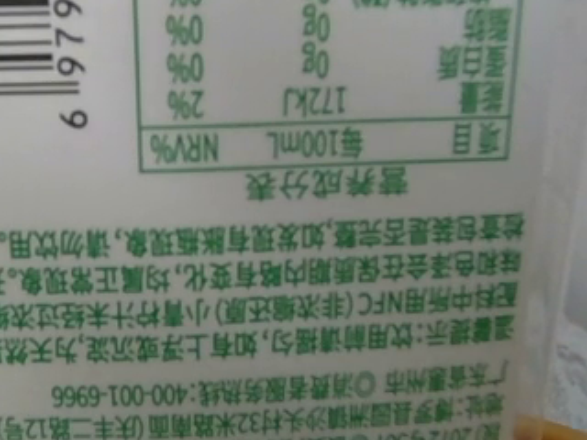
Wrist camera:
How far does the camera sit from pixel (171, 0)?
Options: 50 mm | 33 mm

50 mm

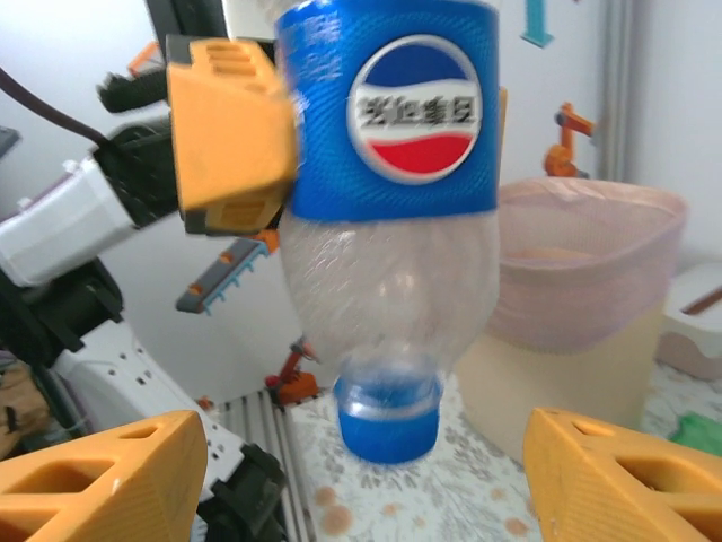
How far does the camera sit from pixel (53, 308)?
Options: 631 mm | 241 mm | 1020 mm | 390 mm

390 mm

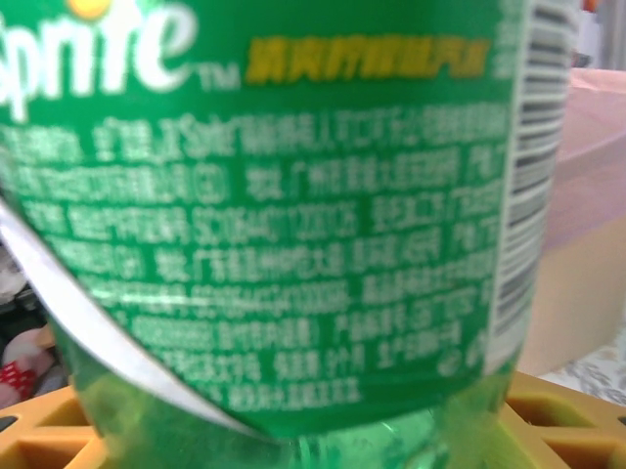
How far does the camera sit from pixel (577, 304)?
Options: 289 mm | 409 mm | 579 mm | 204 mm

409 mm

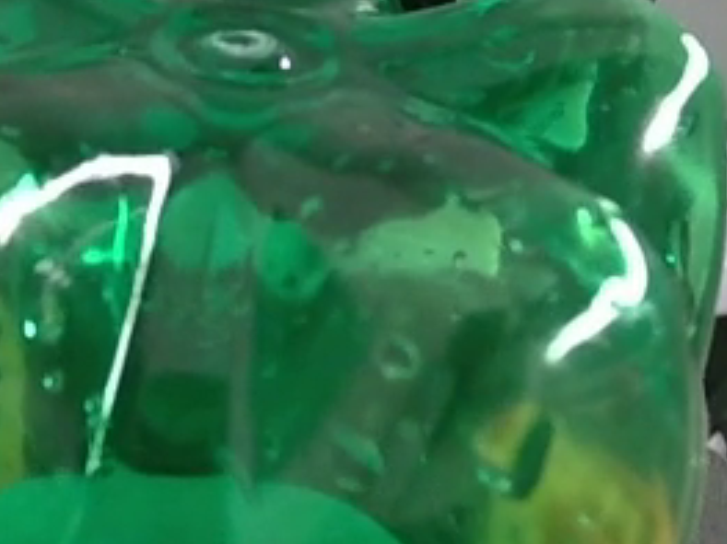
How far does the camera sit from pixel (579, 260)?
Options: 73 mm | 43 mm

73 mm

